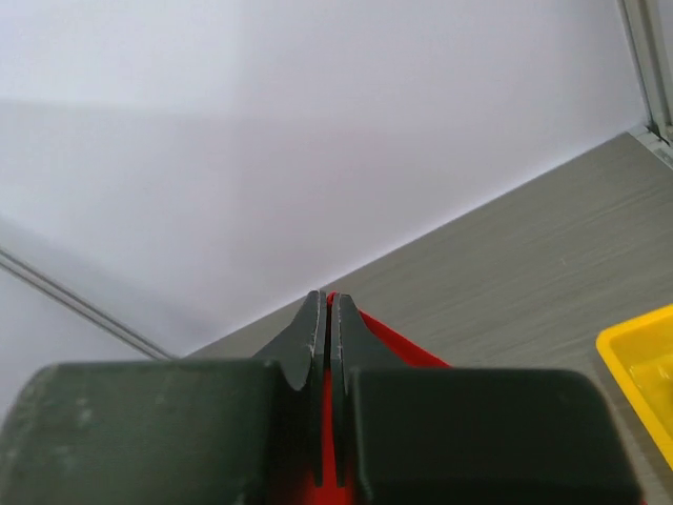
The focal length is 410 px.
Q: Please tell me the depth of pixel 209,295 as seen from the camera.
A: The camera is 96.1 cm from pixel 209,295.
Q: How much distance separates the camera from pixel 120,54?
A: Around 62.6 cm.
Q: Report the depth value at pixel 640,257.
A: Approximately 50.8 cm.
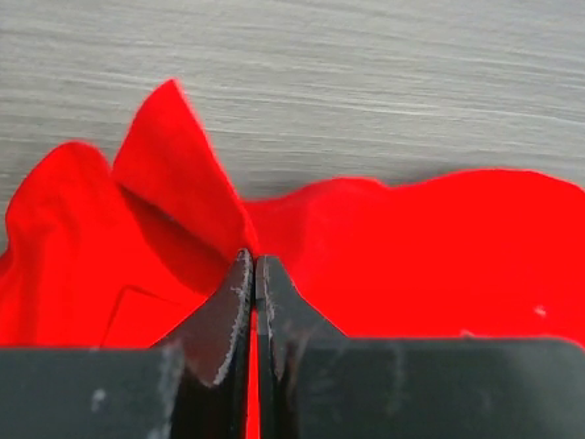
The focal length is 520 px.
Q: Please tell me the depth of pixel 75,179 as seen from the camera.
A: The camera is 29.2 cm from pixel 75,179.
Q: How much distance separates the camera from pixel 303,207?
A: Around 32.1 cm.
Q: Report the depth value at pixel 364,260.
A: Approximately 34.3 cm.
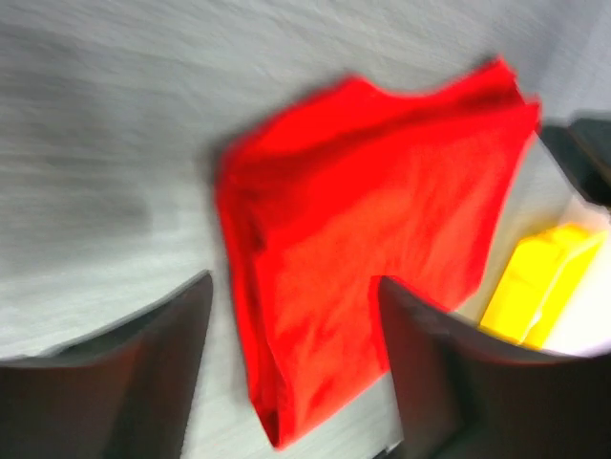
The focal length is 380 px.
Q: Please tell me the depth of pixel 462,175 as seen from the camera.
A: The camera is 26.4 cm from pixel 462,175.
Q: How much distance separates the camera from pixel 48,54?
A: Around 11.3 cm.
Q: Report the depth value at pixel 94,322.
A: Approximately 16.3 cm.
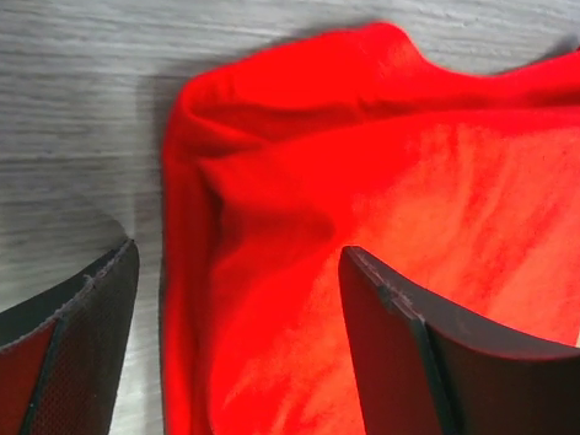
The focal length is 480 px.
Q: Please tell me the depth of pixel 100,232 as seen from the camera.
A: The camera is 14.0 cm from pixel 100,232.
Q: How much distance separates the camera from pixel 384,239?
A: Around 17.8 cm.
Q: Report the depth value at pixel 514,32.
A: Approximately 22.1 cm.
